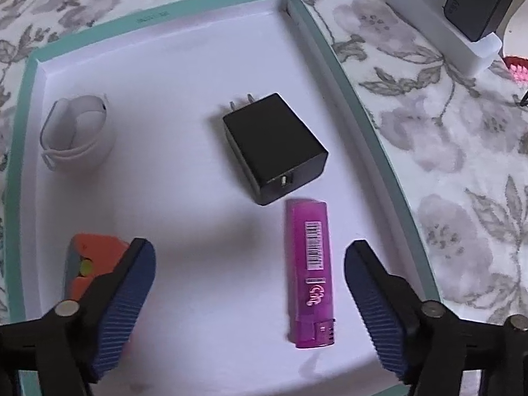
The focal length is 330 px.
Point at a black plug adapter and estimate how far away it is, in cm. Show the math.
Pixel: (280, 156)
Endpoints: (239, 161), (306, 126)
Size in pixels = sqrt((306 - 239)^2 + (161 - 126)^2) = 76 px
Actual size ≈ 4.2 cm
Distance from the camera = focal length * actual size / size in pixels = 330 * 4.2 / 76 = 18.2 cm
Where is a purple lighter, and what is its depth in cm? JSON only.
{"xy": [309, 228], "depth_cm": 17.2}
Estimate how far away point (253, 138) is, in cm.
17.9
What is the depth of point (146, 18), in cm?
24.3
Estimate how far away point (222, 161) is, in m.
0.20
